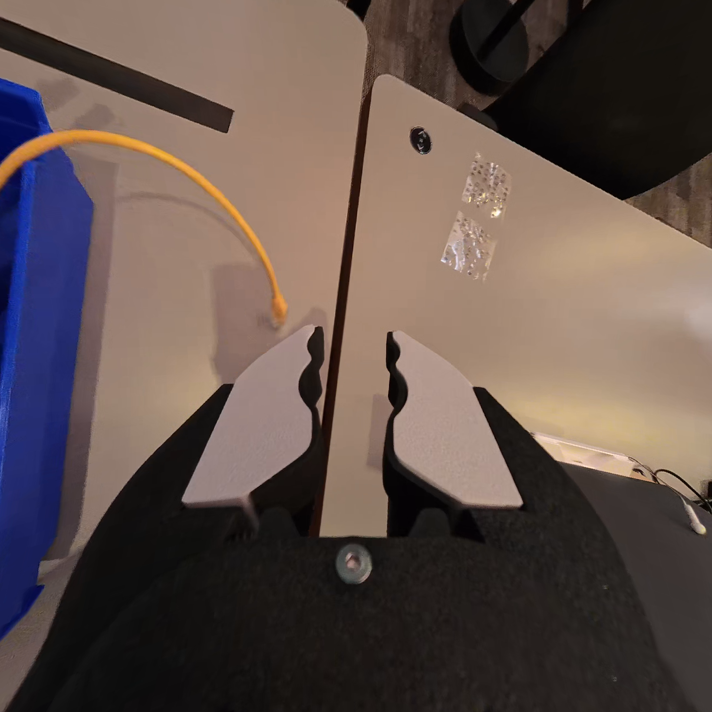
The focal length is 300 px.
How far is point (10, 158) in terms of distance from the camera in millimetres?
149

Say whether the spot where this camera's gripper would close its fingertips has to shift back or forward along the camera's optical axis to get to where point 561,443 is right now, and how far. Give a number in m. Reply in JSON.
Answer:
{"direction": "forward", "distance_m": 0.199}

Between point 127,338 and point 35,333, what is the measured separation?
0.09 meters

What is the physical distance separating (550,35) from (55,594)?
96.62 inches

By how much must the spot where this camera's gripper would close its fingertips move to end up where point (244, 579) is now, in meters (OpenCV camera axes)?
(-0.017, 0.045, -0.096)

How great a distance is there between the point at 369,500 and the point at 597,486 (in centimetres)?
25.4

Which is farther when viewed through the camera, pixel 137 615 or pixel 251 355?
pixel 251 355

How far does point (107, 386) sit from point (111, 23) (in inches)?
11.57

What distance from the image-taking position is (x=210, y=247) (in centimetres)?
27.0

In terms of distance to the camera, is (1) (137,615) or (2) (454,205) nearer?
(1) (137,615)

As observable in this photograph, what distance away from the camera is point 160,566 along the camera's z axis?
5.1 cm

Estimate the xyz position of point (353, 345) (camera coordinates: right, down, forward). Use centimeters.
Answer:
(-0.3, -1.3, 35.5)

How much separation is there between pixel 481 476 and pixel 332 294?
0.881 ft

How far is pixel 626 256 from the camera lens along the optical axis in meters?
0.57

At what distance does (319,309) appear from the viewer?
30.9cm

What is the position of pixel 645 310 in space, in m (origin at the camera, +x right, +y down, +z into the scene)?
(0.580, -0.090, 0.598)

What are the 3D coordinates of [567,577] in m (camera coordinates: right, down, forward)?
(0.036, 0.038, 0.051)

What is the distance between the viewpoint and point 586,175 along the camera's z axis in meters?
0.68

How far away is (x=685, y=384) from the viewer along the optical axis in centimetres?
65.6

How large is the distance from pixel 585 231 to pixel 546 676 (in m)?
0.67

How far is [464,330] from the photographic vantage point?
1.383 feet

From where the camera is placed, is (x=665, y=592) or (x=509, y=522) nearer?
(x=509, y=522)

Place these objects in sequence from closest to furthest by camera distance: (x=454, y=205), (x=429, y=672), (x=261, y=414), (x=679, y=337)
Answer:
(x=429, y=672) < (x=261, y=414) < (x=454, y=205) < (x=679, y=337)

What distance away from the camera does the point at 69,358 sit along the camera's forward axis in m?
0.22

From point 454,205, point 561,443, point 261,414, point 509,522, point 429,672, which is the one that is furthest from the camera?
point 454,205

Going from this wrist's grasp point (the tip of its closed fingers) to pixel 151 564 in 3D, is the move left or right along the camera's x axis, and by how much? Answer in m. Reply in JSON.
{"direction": "left", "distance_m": 0.035}

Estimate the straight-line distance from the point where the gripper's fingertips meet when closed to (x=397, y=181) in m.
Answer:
0.32
